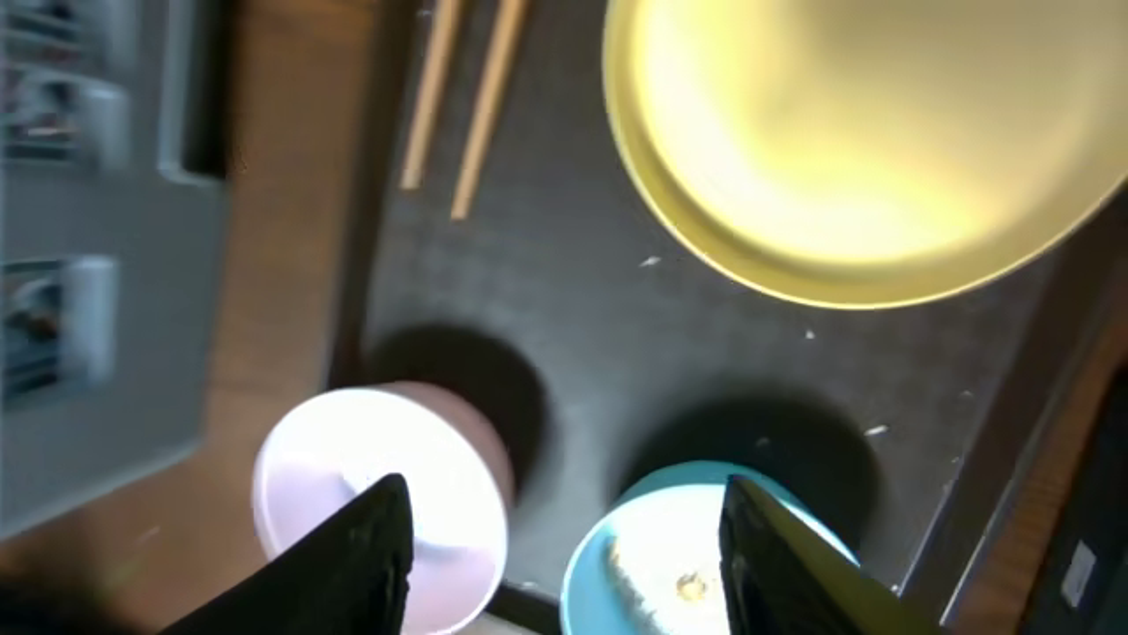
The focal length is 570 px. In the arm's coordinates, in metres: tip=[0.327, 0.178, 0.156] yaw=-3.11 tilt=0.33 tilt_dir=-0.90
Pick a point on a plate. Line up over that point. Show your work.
Plate: at (866, 143)
Spot straight below the gripper: (635, 334)
Gap right in the picture: about 0.087 m
Gap up in the picture: about 0.079 m
Picture right, in the arm's axes = (cos(yaw), sin(yaw)) = (cos(-3.11), sin(-3.11)) = (-1.000, -0.032)
Picture up, in the arm's axes = (-sin(yaw), cos(yaw)) = (0.032, -1.000)
Move = gap right * picture right + gap up * picture up = 0.087 * (-1.000, -0.032) + 0.079 * (0.032, -1.000) = (-0.084, -0.082) m
Goal = tip + move = (0.327, 0.178) + (-0.084, -0.082) = (0.243, 0.096) m
Distance to move = sqrt((-0.084)^2 + (-0.082)^2) = 0.117 m
Lined up before the move (within 0.02 m)? 0.117 >= 0.02, so no
